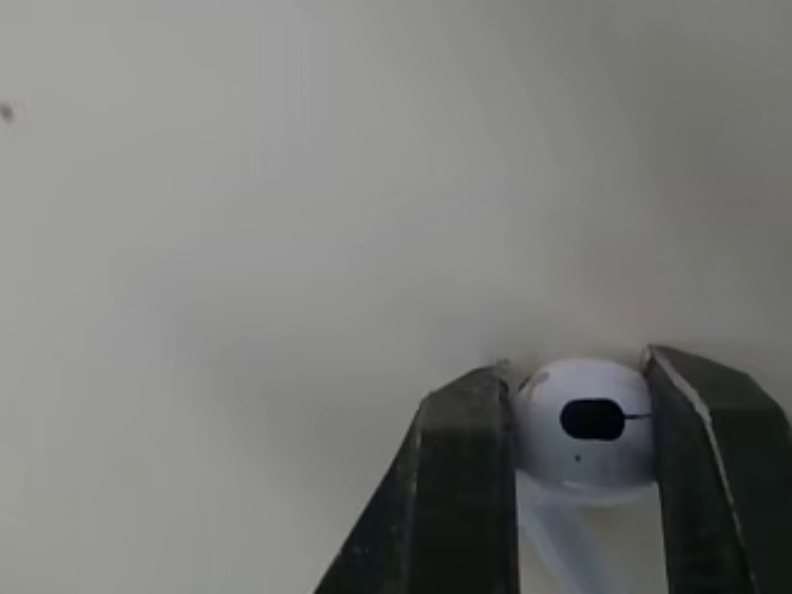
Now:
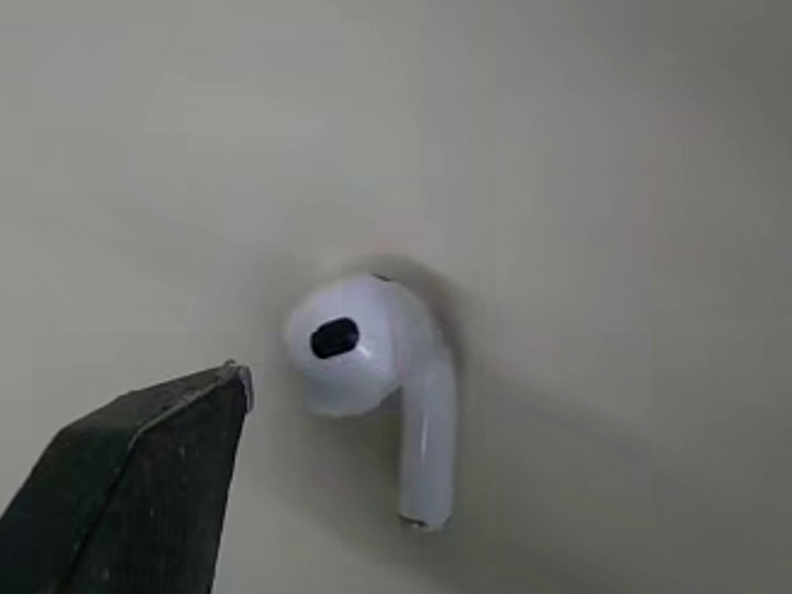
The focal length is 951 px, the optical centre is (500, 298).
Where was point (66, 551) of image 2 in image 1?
on the gripper
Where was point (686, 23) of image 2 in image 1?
out of view
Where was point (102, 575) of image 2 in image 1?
on the gripper
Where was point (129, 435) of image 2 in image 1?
on the gripper
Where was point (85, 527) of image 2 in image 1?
on the gripper
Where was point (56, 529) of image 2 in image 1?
on the gripper
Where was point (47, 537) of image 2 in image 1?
on the gripper
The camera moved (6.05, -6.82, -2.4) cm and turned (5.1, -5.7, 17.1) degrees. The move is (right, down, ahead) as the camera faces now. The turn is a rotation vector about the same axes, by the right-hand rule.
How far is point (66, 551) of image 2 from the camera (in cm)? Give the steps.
Match in image 1: it moves with the camera, so can't triangulate
Estimated depth ≈ 6.4 cm
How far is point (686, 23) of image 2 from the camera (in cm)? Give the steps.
Match in image 1: out of view, so can't triangulate
Estimated depth ≈ 10.5 cm
